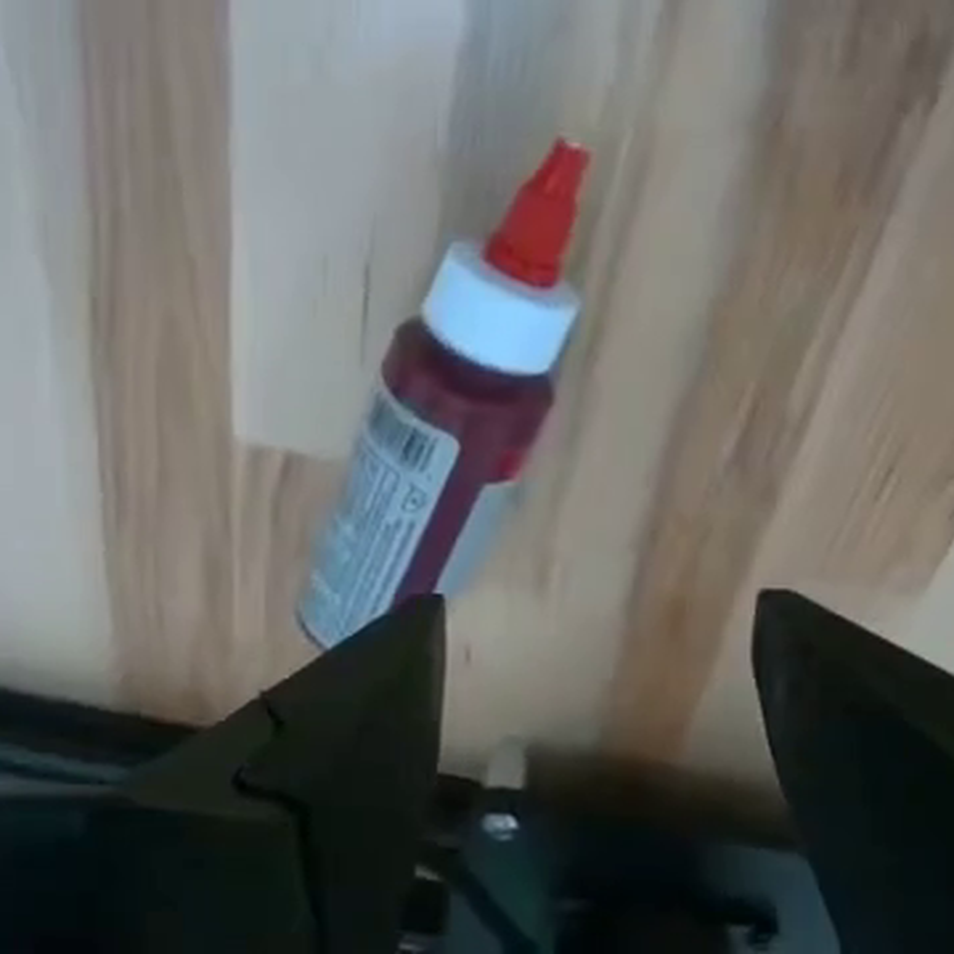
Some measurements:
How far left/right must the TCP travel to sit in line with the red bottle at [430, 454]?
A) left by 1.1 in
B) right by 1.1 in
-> A
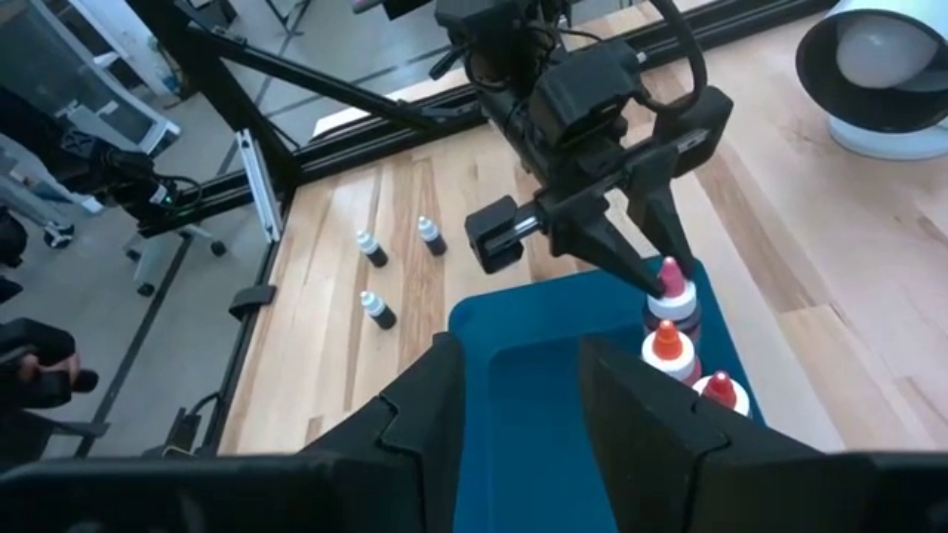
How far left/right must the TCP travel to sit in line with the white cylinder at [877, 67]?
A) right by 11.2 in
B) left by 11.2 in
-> A
